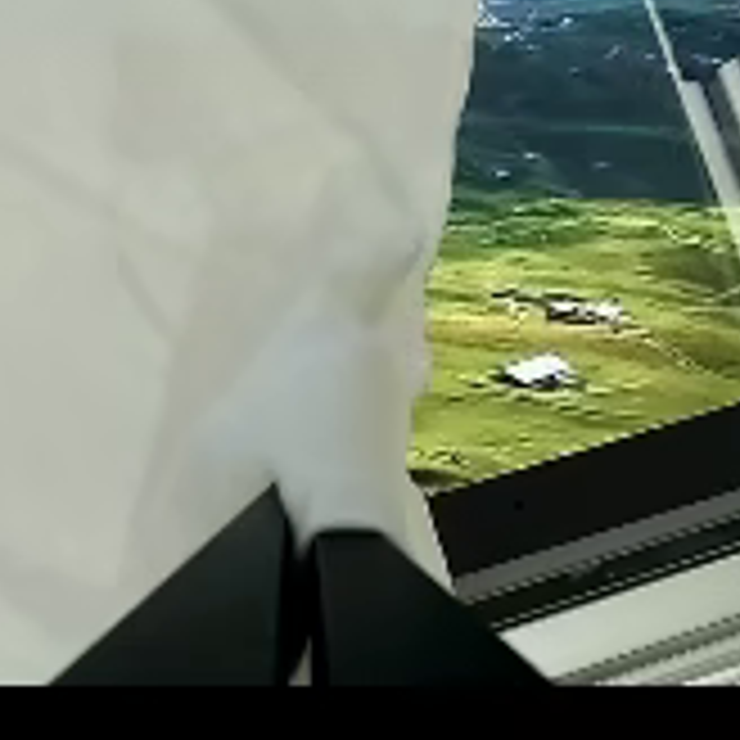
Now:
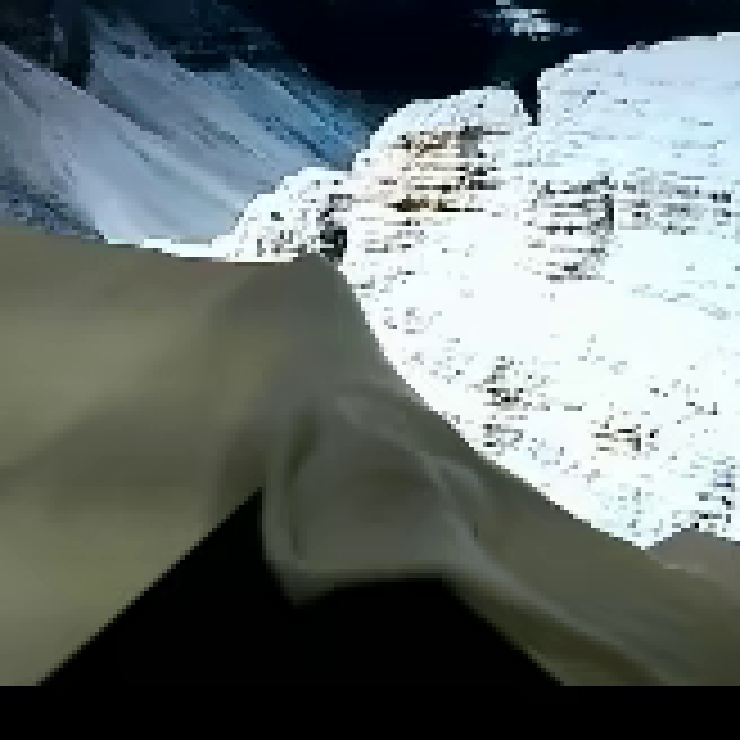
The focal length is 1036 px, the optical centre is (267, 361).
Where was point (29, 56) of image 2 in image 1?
out of view
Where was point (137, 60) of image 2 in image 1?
out of view
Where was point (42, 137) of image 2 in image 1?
out of view
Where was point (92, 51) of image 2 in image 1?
out of view
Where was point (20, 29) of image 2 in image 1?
out of view
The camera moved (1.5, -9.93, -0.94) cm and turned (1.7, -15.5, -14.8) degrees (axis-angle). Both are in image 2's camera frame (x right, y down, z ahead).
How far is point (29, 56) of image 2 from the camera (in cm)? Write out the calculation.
Match in image 1: out of view, so can't triangulate
Depth by eye ~ 51.1 cm
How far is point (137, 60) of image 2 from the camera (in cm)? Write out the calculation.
Match in image 1: out of view, so can't triangulate
Depth by eye ~ 50.7 cm
